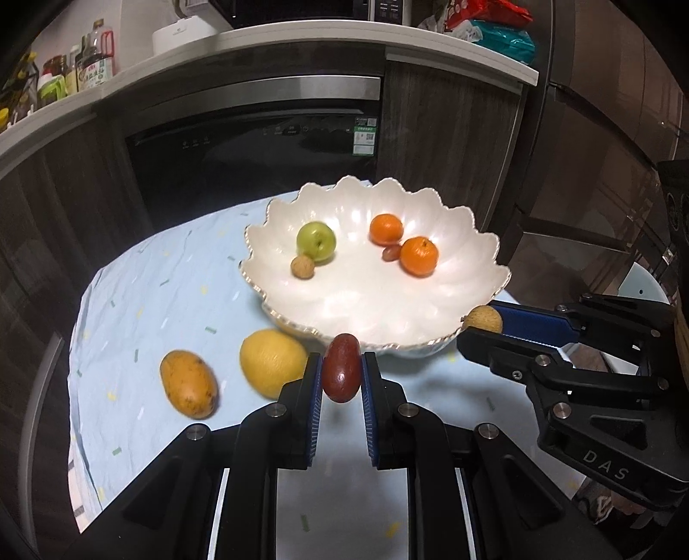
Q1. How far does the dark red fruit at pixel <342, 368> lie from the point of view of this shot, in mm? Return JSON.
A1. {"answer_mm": 109}

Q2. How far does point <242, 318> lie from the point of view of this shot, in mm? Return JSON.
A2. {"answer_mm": 271}

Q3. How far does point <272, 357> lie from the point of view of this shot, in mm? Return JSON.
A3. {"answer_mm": 192}

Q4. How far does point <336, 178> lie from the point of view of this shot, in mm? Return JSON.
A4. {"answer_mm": 543}

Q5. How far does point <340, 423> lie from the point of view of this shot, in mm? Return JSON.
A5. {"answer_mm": 202}

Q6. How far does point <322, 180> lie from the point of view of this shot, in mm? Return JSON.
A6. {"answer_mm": 546}

